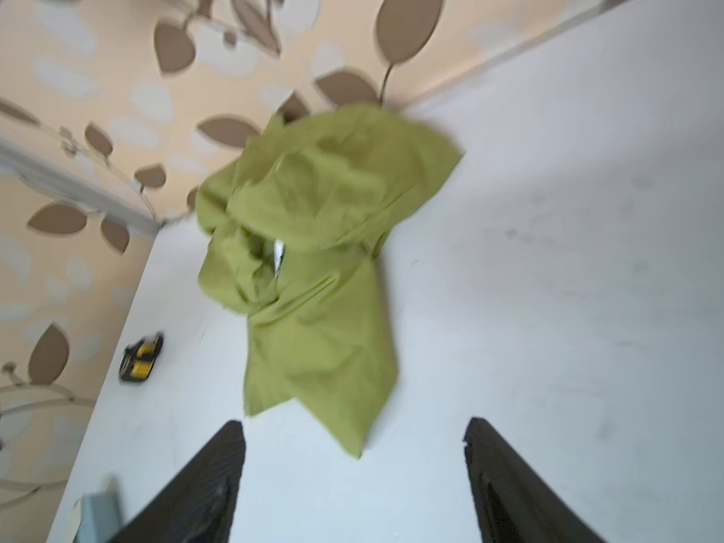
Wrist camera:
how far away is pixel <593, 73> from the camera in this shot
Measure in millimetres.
around 294 mm
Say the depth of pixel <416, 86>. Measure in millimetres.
around 433 mm
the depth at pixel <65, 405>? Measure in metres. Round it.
around 0.62 m
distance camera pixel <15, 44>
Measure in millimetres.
around 404 mm
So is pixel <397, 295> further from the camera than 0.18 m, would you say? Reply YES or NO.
YES
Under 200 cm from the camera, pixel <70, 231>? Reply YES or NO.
YES
